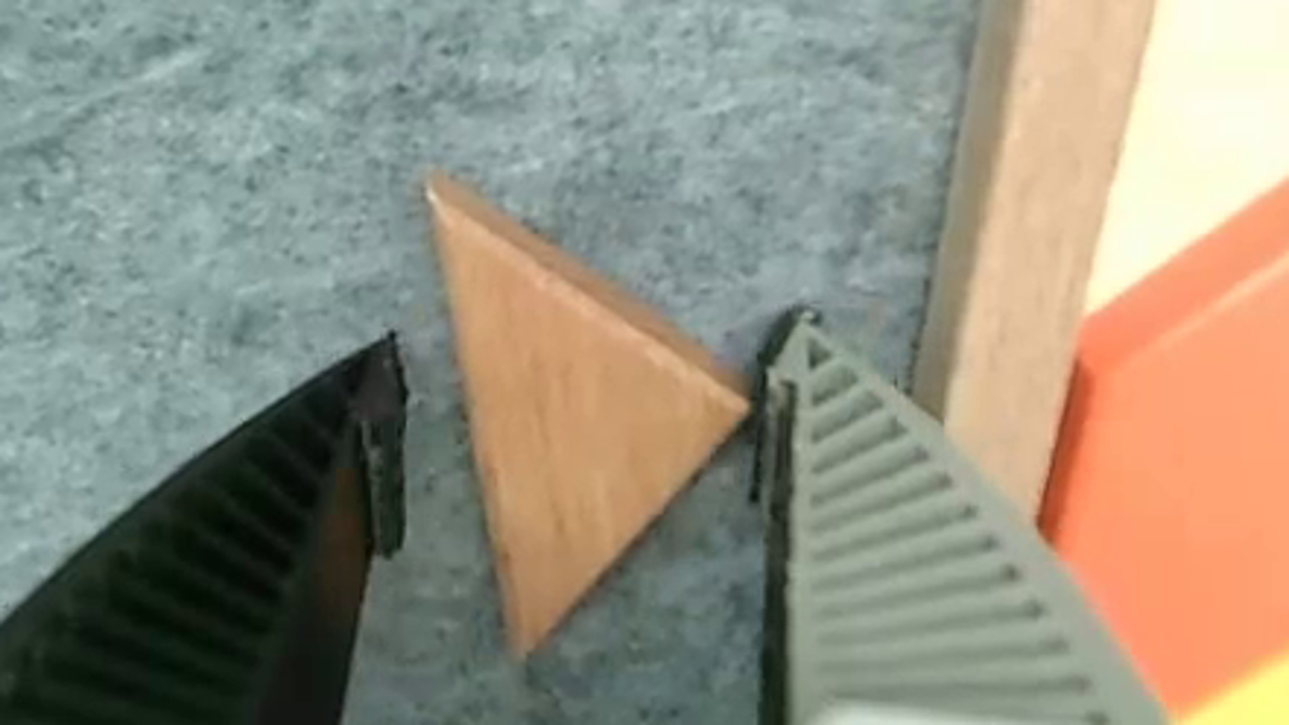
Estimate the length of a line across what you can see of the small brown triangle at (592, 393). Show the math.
Actual span ≈ 2.3 cm
Edges: (468, 415), (727, 370)
Apparent span = √((727 - 468)² + (415 - 370)²) = 263 px
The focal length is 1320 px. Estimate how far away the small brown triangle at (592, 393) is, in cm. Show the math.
Depth = focal length · actual span / apparent span = 1320 · 2.3 / 263 = 11.5 cm
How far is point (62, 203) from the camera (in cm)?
11.9
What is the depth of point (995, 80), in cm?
10.6
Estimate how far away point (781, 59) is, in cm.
11.3
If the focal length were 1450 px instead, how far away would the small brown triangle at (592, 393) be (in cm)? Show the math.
Depth = focal length · actual span / apparent span = 1450 · 2.3 / 263 = 12.7 cm
